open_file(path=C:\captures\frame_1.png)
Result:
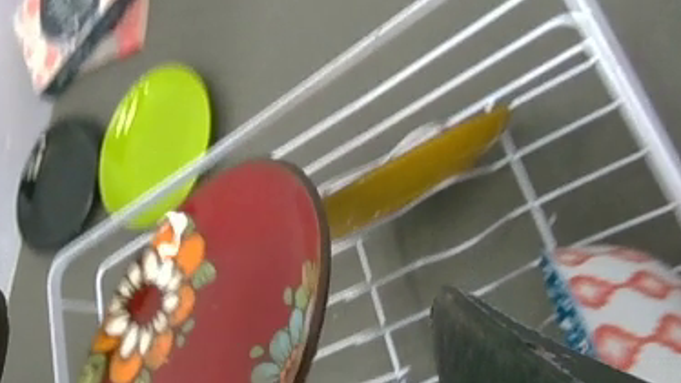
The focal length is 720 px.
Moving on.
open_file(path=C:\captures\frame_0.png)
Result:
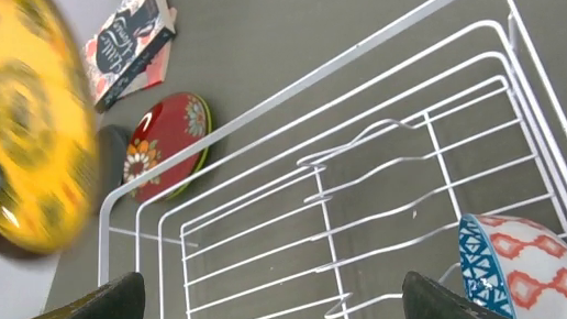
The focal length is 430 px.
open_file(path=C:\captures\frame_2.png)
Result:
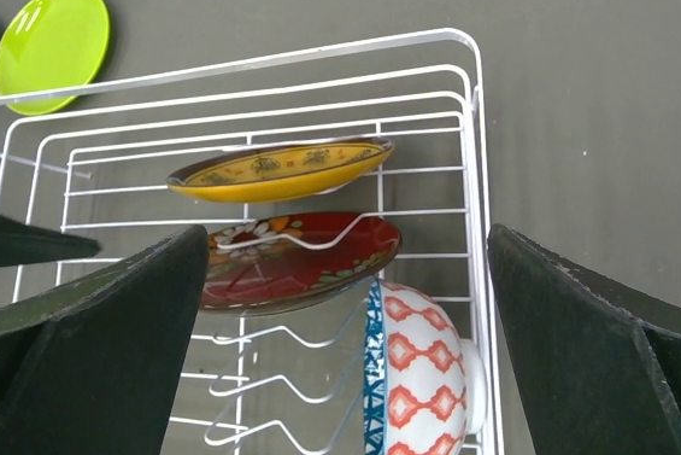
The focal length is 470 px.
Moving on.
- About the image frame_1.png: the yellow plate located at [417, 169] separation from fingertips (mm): 213
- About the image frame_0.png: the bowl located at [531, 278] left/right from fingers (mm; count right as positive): +117
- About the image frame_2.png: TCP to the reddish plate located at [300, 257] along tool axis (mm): 64
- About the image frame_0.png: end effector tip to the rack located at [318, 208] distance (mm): 284
